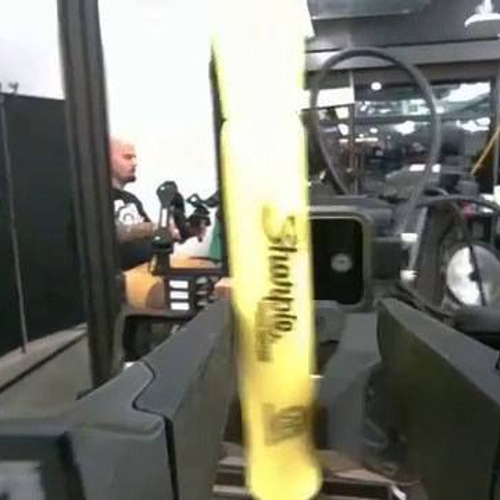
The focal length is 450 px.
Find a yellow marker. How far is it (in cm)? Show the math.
Location: (257, 25)
Edge pixels: (230, 250), (309, 248)
Apparent size = √((309 − 230)² + (250 − 248)²) = 79 px
Real size ≈ 1.6 cm
Distance = focal length × real size / apparent size = 450 × 1.6 / 79 = 9.1 cm
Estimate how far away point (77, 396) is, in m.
2.548
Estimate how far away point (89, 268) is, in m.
0.507
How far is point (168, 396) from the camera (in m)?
0.063
